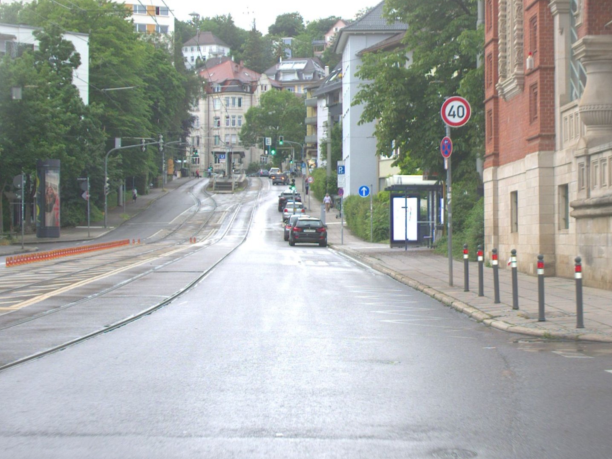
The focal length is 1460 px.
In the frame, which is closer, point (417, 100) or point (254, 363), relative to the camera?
point (254, 363)

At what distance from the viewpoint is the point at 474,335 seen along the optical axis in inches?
692

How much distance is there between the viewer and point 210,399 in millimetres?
10834

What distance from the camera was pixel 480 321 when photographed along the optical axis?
2021 centimetres

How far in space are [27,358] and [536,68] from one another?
2157 centimetres

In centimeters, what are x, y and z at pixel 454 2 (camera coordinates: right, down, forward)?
(503, -765, 4951)

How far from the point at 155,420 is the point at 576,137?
22.1 m

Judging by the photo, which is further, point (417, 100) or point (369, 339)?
point (417, 100)

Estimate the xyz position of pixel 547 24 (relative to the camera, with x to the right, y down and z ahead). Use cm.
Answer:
(531, -449, 3211)

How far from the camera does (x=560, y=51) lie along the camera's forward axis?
102ft

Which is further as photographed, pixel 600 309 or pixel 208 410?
pixel 600 309

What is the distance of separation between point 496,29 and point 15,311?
2698 centimetres

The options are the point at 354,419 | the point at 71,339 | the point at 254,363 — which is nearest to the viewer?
the point at 354,419

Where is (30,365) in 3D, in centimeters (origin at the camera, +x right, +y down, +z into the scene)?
(-251, 123, 1330)

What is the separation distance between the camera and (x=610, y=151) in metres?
25.8

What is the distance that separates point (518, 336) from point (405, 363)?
4.63m

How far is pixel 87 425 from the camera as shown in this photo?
970 cm

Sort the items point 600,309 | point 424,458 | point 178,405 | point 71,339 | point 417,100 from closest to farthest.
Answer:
1. point 424,458
2. point 178,405
3. point 71,339
4. point 600,309
5. point 417,100

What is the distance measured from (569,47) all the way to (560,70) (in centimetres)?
54

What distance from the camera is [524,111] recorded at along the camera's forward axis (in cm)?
3536

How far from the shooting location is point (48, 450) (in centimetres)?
872

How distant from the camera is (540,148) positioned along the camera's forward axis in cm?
3216

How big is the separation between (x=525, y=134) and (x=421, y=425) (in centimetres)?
2633
